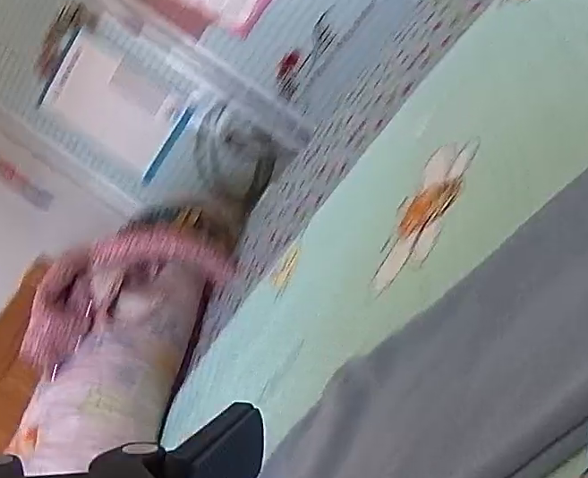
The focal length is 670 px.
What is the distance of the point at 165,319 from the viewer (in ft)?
4.774

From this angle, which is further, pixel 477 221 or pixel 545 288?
pixel 477 221

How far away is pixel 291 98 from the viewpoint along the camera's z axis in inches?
99.84

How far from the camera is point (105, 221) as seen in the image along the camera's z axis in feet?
8.789

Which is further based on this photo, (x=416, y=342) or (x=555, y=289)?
(x=416, y=342)

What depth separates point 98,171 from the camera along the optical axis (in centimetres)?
277.3

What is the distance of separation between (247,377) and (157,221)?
0.882 metres

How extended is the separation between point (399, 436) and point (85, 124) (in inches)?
99.92

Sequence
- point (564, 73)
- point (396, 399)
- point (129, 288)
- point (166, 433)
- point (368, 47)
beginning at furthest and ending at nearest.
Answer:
point (368, 47) → point (129, 288) → point (166, 433) → point (564, 73) → point (396, 399)

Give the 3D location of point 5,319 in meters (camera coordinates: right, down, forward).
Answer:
(-0.850, 0.221, 1.817)

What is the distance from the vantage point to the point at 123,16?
2.454m

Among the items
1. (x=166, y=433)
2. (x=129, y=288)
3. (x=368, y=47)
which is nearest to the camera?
(x=166, y=433)

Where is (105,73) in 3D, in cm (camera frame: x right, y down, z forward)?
(-77.7, -65.4, 256.9)

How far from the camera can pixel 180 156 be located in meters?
2.702

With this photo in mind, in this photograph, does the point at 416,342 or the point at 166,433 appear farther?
the point at 166,433

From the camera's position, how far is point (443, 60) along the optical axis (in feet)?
3.022

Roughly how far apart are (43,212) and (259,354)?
1.822m

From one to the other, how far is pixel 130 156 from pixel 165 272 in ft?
4.284

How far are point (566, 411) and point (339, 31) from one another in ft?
7.501

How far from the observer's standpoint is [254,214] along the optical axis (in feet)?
5.934

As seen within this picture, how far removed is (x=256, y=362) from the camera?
35.48 inches

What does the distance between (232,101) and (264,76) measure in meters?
0.163

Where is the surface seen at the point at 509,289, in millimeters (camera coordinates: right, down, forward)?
(124, 29, 371)
